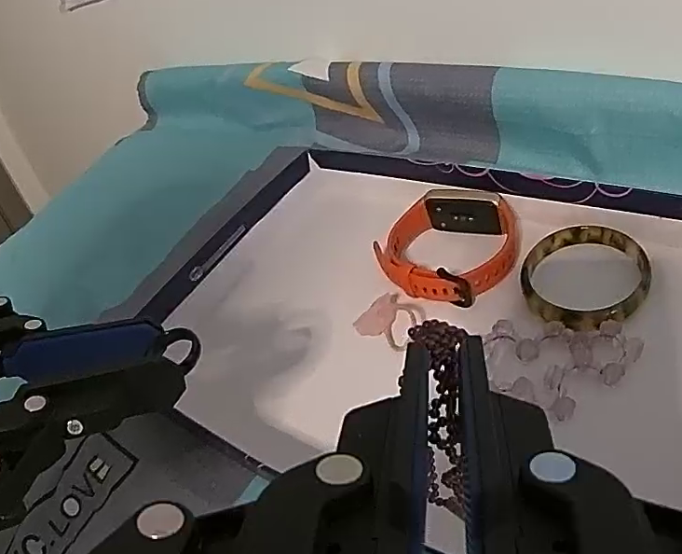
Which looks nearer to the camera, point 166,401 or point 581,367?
point 166,401

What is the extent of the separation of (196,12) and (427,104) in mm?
274

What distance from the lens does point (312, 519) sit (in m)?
0.073

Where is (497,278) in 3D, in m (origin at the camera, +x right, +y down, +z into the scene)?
(0.074, 0.001, 0.265)

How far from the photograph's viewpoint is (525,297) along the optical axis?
0.252m

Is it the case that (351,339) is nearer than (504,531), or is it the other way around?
(504,531)

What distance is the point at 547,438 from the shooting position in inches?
3.44

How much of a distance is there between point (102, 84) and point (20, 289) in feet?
1.417

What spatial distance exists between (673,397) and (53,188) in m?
1.405

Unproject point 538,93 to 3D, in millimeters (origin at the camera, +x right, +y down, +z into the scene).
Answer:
(119, -112, 322)

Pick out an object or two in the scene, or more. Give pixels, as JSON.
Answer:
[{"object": "purple beaded bracelet", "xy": [450, 413]}]

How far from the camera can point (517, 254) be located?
0.270 m

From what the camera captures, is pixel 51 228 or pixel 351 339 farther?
pixel 51 228

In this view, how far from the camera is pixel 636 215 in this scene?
0.811ft

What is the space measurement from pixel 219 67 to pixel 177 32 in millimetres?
81

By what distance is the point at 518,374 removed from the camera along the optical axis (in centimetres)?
22.5

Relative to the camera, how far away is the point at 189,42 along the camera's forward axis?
1.769ft

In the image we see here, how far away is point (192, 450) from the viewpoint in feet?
0.847
